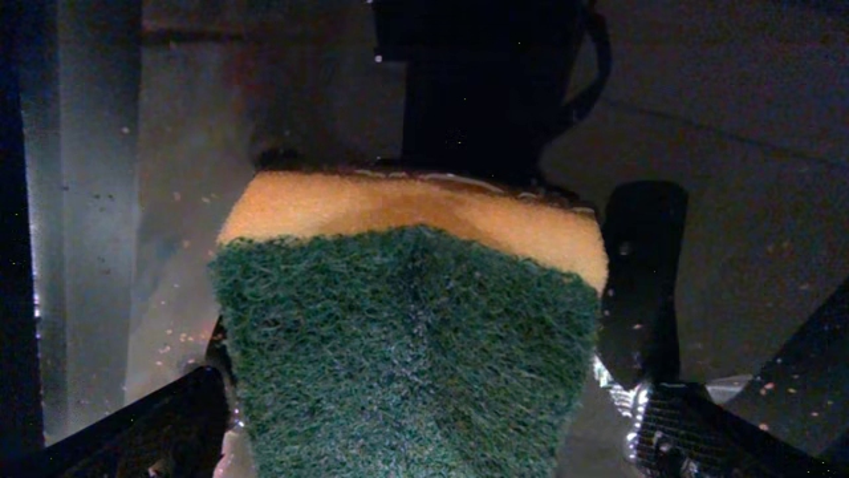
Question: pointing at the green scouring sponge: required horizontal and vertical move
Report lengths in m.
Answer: left 0.002 m, up 0.030 m

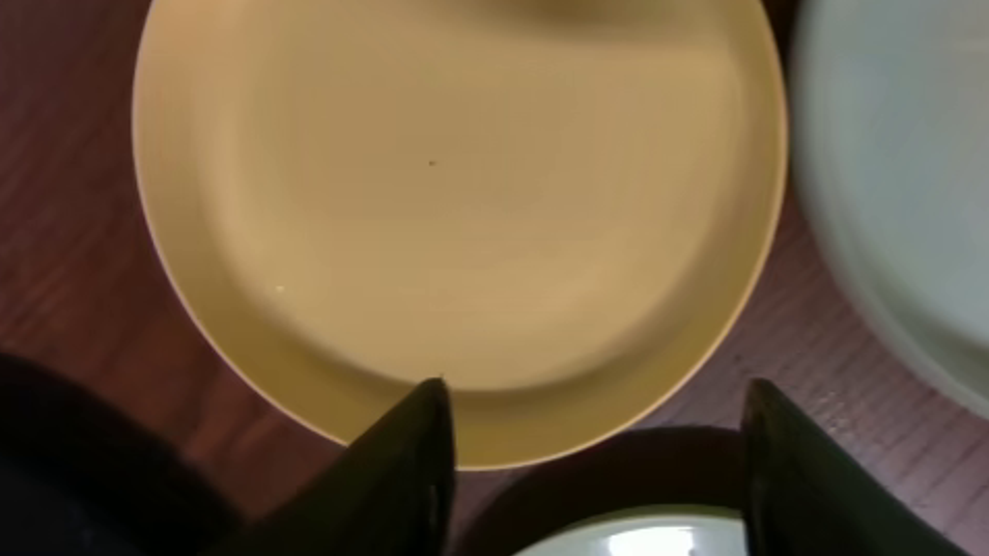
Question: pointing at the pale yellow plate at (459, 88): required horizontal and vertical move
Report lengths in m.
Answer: left 0.038 m, up 0.018 m

